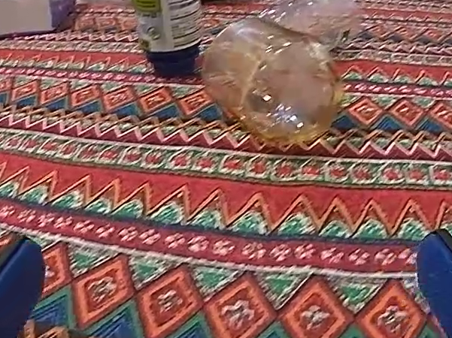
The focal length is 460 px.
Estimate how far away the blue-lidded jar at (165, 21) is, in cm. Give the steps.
Physical size ≈ 5.8 cm
Edge pixels: (137, 24), (200, 19)
Size in pixels = √((200 − 137)² + (24 − 19)²) = 63 px
Distance from the camera = focal length × physical size / size in pixels = 460 × 5.8 / 63 = 42.3 cm
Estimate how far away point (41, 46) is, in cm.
54.9
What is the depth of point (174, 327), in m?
0.196
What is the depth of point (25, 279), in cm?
9.9
